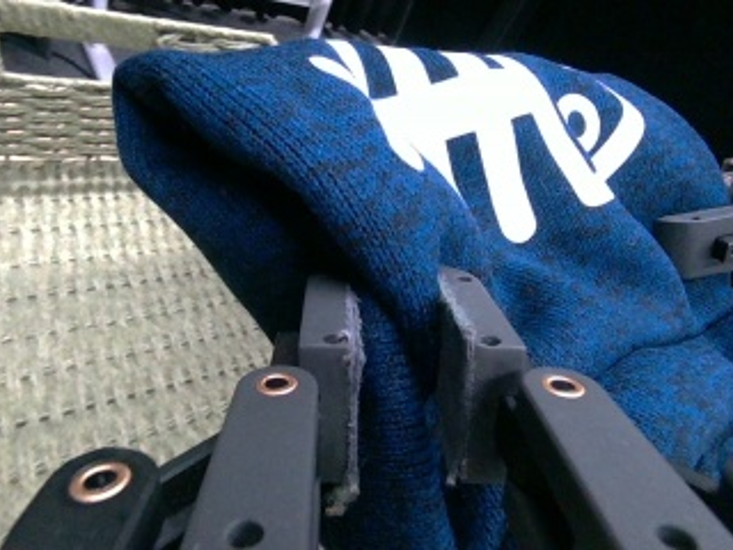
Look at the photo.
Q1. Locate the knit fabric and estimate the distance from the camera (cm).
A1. (502,241), 14.4 centimetres

